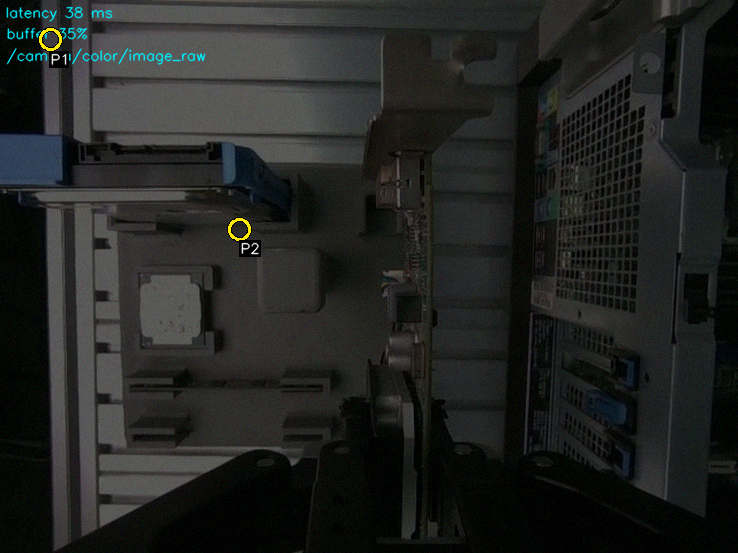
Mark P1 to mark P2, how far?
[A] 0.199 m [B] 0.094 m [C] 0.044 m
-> [A] 0.199 m
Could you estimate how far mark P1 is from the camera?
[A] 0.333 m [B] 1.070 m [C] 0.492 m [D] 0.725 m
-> [A] 0.333 m
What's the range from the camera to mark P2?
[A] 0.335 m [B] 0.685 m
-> [A] 0.335 m
